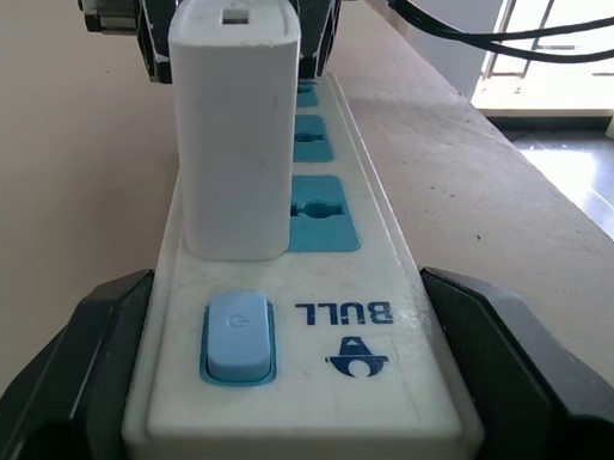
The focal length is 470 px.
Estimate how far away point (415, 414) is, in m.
0.072
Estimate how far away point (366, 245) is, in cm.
10.7
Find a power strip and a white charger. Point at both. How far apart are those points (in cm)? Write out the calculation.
Power strip: at (336, 322), depth: about 8.8 cm
White charger: at (234, 129), depth: about 8.4 cm
Gap in the image plane: about 4.0 cm
Depth gap = 8.8 - 8.4 = 0.4 cm
Total distance = sqrt(gap in the image plane^2 + depth gap^2) = sqrt(4.0^2 + 0.4^2) = 4.0 cm
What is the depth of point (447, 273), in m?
0.097
